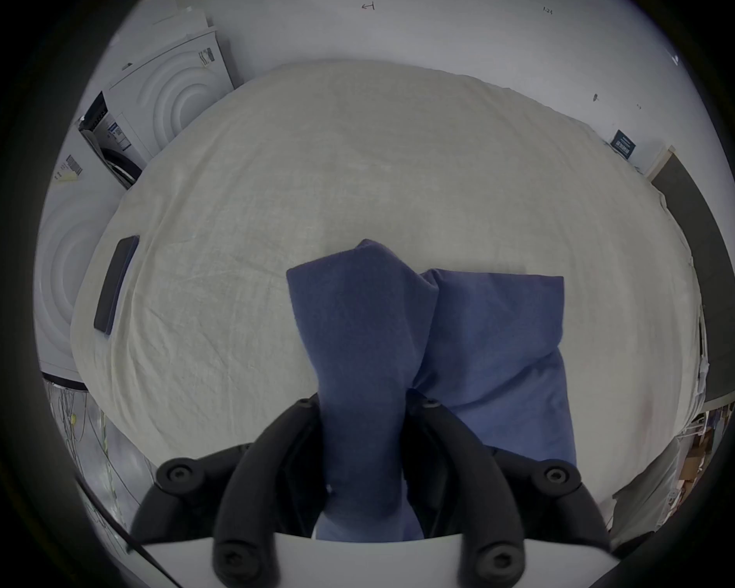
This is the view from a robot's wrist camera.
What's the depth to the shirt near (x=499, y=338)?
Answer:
15 cm
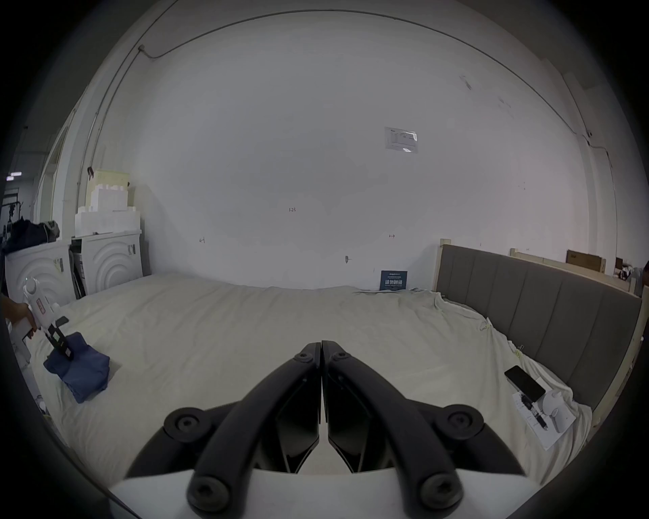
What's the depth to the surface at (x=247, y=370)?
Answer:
41 cm
